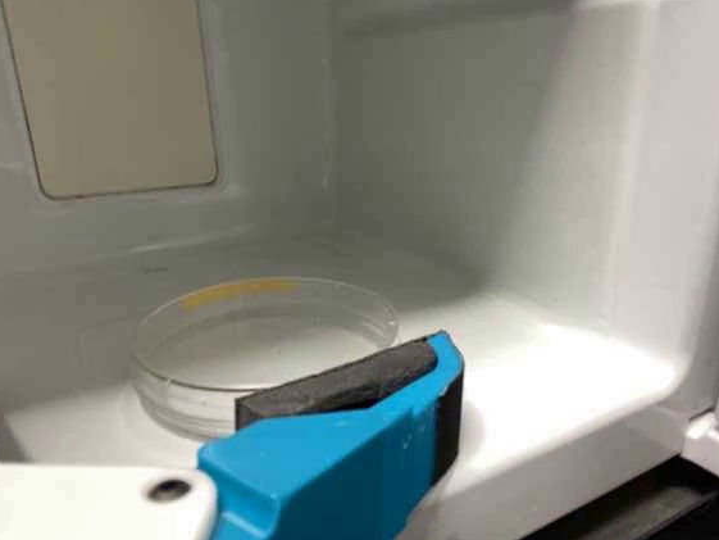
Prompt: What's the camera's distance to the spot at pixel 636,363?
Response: Close to 217 mm.

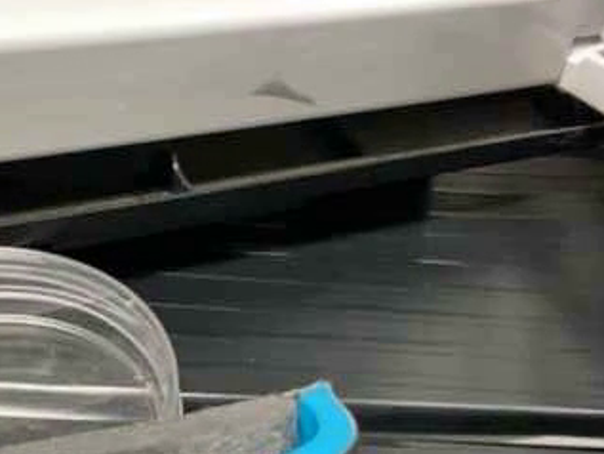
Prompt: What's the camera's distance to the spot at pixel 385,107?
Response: Close to 290 mm.

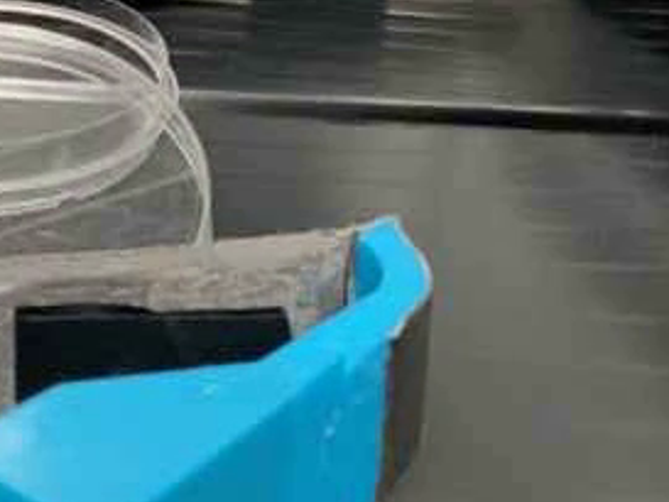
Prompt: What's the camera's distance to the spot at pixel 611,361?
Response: Close to 228 mm.

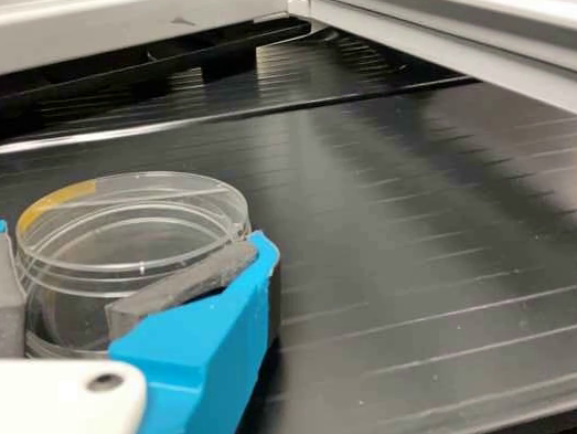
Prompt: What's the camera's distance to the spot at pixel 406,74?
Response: Close to 393 mm.

